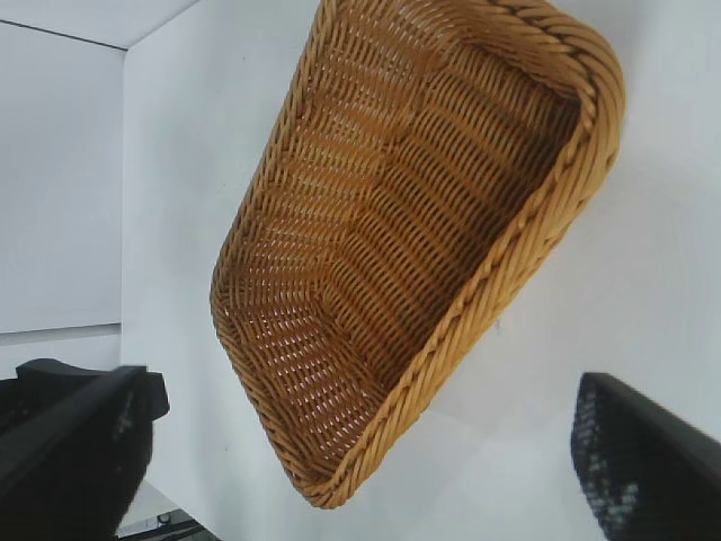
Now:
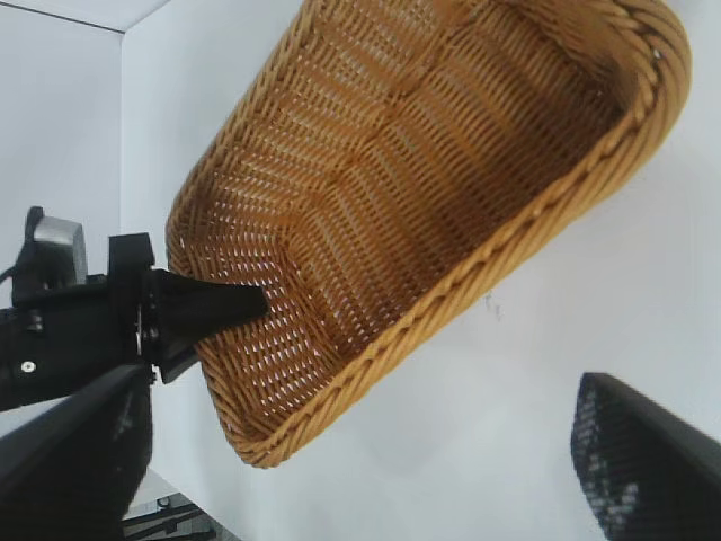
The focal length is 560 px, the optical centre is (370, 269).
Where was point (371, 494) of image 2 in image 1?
[377, 514]
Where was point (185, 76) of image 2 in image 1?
[188, 94]
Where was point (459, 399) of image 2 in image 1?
[466, 419]
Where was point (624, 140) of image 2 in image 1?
moved
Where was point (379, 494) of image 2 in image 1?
[385, 514]
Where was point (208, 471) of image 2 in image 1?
[212, 490]
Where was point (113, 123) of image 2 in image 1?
[115, 140]
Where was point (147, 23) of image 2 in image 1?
[149, 41]
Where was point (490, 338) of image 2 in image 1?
[497, 357]
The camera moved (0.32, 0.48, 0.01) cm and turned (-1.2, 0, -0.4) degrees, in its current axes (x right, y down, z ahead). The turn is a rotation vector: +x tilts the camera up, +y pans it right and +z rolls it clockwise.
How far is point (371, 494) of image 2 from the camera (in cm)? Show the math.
Same point in image 1: (377, 514)
Lens distortion: small
Without the rotation = (377, 514) rotated by (1.2, 0, 0.4) degrees = (375, 500)
Disparity in y = 500 - 494 = 6 px, too small to triangulate
Depth by eye ≈ 40.2 cm
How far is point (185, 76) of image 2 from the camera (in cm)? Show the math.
Same point in image 1: (188, 94)
Lens distortion: small
Without the rotation = (188, 94) rotated by (1.2, 0, 0.4) degrees = (188, 80)
Disparity in y = 80 - 76 = 4 px, too small to triangulate
Depth by eye ≈ 63.0 cm
